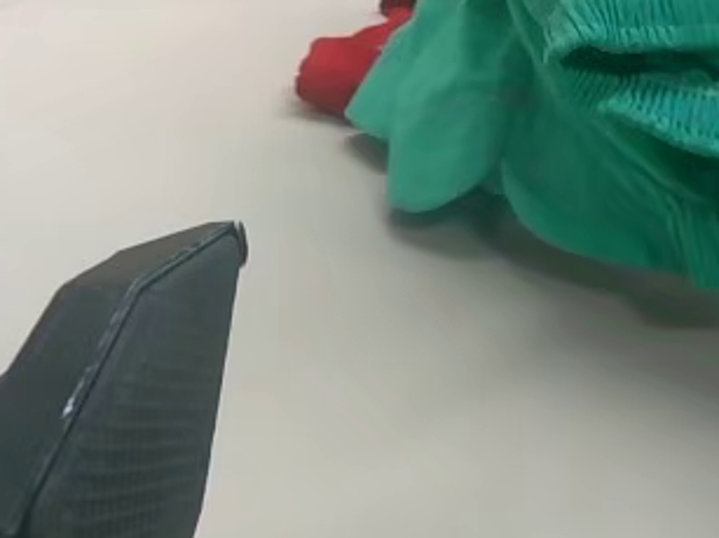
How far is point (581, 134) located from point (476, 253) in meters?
0.06

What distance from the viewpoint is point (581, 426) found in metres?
0.25

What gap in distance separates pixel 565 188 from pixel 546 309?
0.129 ft

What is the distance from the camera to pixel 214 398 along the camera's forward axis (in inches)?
3.75

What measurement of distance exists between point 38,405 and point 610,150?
215mm

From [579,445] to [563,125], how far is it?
0.307ft

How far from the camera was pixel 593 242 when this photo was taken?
278 millimetres

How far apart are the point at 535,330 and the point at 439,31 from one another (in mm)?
105

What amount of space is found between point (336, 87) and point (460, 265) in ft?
0.36

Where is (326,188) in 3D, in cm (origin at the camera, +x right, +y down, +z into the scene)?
(-1.2, -2.9, 33.5)

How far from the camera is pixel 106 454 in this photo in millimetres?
68

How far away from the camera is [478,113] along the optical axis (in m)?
0.29

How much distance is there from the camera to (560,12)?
0.24 meters

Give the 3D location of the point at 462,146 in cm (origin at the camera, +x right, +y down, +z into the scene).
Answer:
(3.3, -4.0, 29.7)

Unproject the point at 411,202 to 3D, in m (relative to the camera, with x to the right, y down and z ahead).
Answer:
(0.017, -0.022, 0.307)

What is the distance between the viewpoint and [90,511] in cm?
6.6

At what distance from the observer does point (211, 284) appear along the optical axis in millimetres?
92

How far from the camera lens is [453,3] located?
0.30 m
